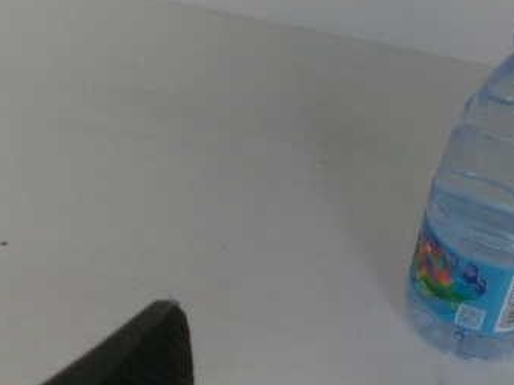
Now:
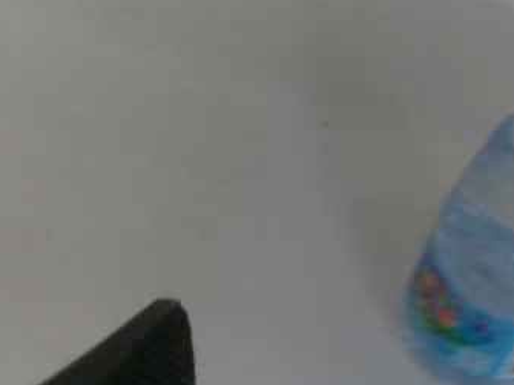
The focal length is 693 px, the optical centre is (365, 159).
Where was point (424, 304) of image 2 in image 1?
[423, 273]
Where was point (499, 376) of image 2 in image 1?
[494, 330]
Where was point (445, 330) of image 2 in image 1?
[444, 291]
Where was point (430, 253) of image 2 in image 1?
[424, 227]
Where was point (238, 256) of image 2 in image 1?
[255, 262]
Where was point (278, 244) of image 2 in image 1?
[290, 251]
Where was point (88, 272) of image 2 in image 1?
[123, 278]
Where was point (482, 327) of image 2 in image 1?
[475, 278]
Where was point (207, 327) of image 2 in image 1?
[233, 317]
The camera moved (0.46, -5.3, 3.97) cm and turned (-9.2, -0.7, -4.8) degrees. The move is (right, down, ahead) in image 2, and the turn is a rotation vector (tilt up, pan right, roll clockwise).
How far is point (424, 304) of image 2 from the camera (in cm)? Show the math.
Same point in image 1: (423, 273)
Lens distortion: small
Corrected for the turn = (423, 273) rotated by (9.2, 0.7, 4.8) degrees = (426, 166)
Parallax in y = 166 - 304 = -138 px
Pixels from centre = 166 - 159 = 7 px
Depth = (focal length * move down - pixels from centre * move ahead) / parallax = (693 * (-5.3) - 7 * 3.97) / (-138) = (-3672.9 - 27.79) / (-138) = -3700.69 / (-138) = 26.8 cm
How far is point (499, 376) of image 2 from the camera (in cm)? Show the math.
Same point in image 1: (494, 330)
Lens distortion: small
Corrected for the turn = (494, 330) rotated by (9.2, 0.7, 4.8) degrees = (489, 226)
Parallax in y = 226 - 376 = -150 px
Pixels from centre = 226 - 159 = 67 px
Depth = (focal length * move down - pixels from centre * move ahead) / parallax = (693 * (-5.3) - 67 * 3.97) / (-150) = (-3672.9 - 265.99) / (-150) = -3938.89 / (-150) = 26.3 cm
